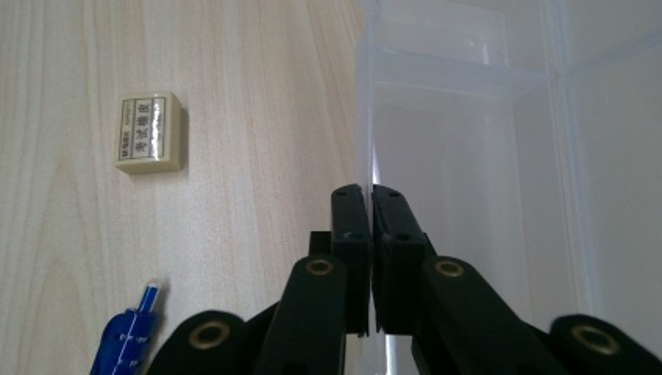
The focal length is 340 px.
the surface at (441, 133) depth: 164 mm
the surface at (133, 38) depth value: 165 mm
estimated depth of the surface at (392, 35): 175 mm
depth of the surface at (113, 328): 120 mm
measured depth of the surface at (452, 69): 173 mm
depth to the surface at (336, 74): 167 mm
